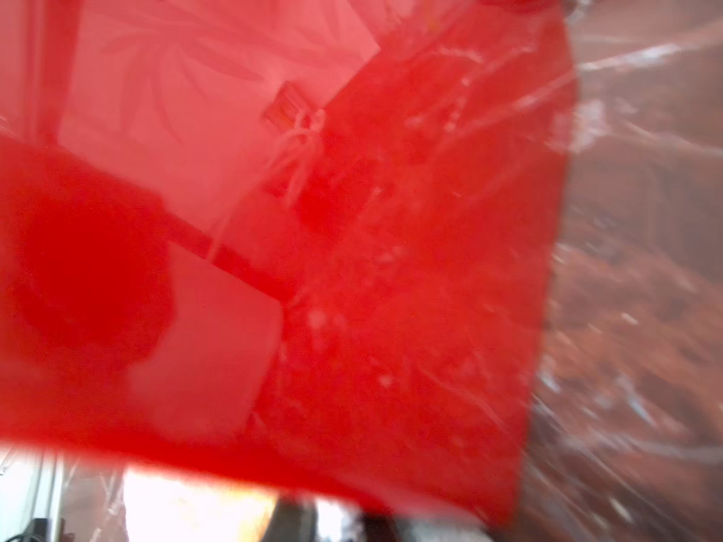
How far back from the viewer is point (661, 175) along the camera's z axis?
0.12 metres

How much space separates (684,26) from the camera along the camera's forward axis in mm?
144

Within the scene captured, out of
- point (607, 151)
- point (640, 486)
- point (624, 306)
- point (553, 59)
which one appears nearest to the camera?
point (640, 486)

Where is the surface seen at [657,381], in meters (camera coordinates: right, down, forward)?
(0.081, 0.029, 0.094)

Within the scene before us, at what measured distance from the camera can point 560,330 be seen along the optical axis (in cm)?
11.1

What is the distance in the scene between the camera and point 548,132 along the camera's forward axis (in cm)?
15.4

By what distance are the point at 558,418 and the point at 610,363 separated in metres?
0.02

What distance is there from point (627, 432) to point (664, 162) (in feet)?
0.29

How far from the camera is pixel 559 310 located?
114mm

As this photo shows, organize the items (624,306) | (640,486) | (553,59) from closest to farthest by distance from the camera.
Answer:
(640,486)
(624,306)
(553,59)

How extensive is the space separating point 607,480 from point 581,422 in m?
0.01

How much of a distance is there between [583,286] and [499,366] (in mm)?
38

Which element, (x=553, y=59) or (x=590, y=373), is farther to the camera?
(x=553, y=59)

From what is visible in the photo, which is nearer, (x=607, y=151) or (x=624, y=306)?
(x=624, y=306)

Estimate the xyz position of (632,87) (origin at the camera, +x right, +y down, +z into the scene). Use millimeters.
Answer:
(112, -71, 142)

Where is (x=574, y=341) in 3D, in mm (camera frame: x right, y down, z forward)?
(69, 21, 108)

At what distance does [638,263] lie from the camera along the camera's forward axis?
0.11m

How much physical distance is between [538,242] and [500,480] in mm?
82

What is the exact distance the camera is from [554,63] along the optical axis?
172 millimetres

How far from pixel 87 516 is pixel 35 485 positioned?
0.15m

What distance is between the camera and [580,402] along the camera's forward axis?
99 mm

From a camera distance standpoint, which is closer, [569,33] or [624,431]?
[624,431]

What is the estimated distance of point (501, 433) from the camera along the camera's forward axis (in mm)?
107
